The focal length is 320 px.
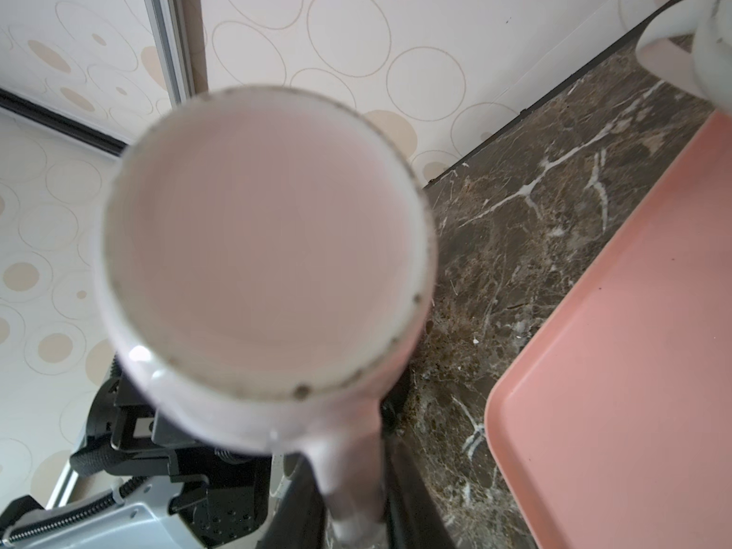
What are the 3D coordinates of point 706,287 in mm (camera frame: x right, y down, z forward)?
(178, 6, 172)

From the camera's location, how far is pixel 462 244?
1.283 ft

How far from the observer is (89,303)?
2.265 feet

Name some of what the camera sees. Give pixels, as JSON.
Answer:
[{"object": "handle", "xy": [345, 465]}]

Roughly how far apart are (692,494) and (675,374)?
52mm

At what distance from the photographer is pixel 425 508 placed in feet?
0.221

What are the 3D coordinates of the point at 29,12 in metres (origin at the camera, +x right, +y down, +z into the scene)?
(-0.505, -0.366, 0.457)

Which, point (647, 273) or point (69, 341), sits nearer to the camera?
point (647, 273)

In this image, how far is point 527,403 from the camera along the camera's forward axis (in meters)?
0.241

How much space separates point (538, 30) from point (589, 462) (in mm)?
361

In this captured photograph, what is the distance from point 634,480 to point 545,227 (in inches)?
7.18

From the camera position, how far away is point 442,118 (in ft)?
1.482

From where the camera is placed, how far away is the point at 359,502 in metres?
0.075

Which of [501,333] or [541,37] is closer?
[501,333]

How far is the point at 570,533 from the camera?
19.0cm

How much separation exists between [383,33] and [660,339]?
376 mm

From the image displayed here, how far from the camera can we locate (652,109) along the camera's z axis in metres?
0.234

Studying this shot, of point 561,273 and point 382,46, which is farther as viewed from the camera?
point 382,46
